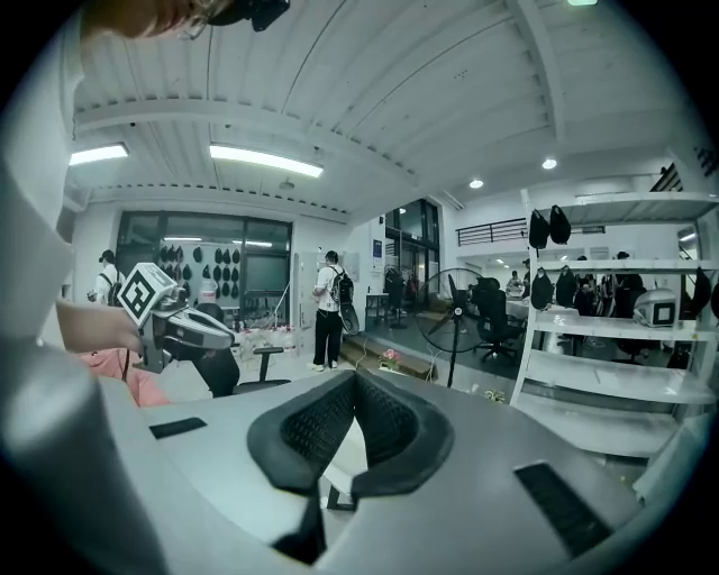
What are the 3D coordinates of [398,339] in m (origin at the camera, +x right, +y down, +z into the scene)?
(0.762, 1.008, 3.009)

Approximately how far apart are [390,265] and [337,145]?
136.77 inches

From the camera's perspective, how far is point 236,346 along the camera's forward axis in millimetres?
2364

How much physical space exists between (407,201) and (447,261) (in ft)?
13.452

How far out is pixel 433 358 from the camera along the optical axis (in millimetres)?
2136

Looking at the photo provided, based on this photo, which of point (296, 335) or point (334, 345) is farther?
point (296, 335)

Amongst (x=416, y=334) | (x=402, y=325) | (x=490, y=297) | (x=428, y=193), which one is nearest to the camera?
(x=490, y=297)

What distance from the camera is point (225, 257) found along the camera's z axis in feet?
8.581

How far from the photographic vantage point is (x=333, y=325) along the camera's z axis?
234.4 centimetres

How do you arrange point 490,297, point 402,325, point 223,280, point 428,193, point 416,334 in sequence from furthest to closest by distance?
point 402,325, point 416,334, point 223,280, point 428,193, point 490,297

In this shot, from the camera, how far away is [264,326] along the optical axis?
2.882 m

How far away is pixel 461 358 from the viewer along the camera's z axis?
2002 millimetres

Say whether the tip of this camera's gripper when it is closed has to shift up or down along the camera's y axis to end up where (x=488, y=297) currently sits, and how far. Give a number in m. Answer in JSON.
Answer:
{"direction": "down", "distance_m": 0.089}

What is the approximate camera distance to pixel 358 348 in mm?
2875

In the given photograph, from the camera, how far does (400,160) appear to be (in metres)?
1.916

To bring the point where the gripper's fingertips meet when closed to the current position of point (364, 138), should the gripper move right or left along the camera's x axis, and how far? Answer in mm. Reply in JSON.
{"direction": "right", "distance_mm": 94}

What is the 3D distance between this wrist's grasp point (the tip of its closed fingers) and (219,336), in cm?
22.6

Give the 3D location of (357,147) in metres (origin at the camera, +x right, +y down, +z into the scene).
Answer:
(0.011, -1.586, 1.648)

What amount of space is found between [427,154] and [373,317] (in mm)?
3209

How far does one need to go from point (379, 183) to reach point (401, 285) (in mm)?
2602

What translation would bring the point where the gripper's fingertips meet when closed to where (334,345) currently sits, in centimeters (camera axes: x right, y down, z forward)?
(-32.2, 82.3, 227.6)

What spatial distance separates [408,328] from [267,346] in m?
2.894

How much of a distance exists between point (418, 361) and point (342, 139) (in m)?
2.951

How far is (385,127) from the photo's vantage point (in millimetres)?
1388

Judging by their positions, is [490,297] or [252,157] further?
[490,297]

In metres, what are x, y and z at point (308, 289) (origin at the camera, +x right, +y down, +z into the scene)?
(-0.844, 0.070, 2.896)

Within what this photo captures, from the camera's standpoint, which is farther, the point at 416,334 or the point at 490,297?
the point at 416,334
